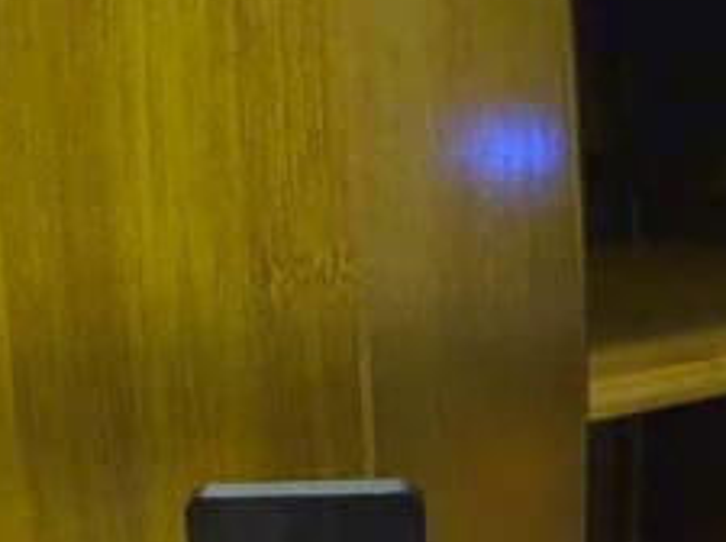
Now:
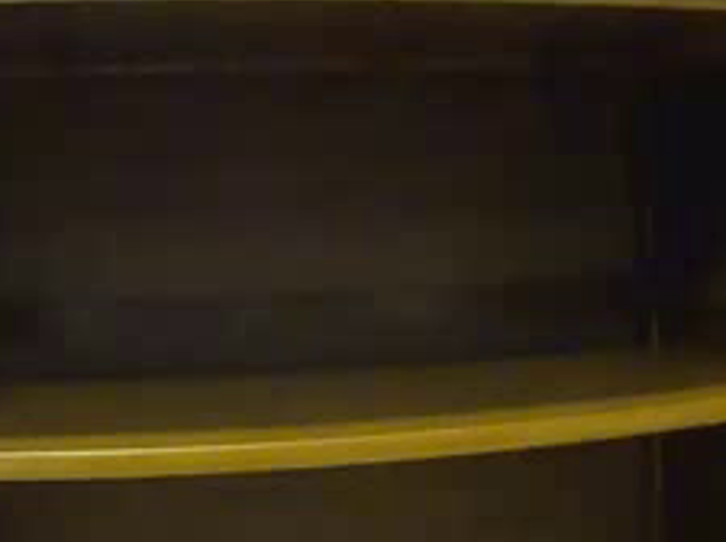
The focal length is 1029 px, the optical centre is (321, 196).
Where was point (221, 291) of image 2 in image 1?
hidden
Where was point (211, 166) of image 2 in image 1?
hidden
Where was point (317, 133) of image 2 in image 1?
out of view
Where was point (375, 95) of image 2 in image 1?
out of view
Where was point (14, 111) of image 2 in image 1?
out of view
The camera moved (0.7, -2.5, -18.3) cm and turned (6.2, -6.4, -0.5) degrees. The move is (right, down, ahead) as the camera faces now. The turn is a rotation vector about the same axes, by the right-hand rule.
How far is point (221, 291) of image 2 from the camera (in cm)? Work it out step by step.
In image 1: hidden, so can't triangulate
Depth ≈ 80.5 cm
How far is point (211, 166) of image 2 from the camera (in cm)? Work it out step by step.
In image 1: hidden, so can't triangulate
Depth ≈ 80.1 cm
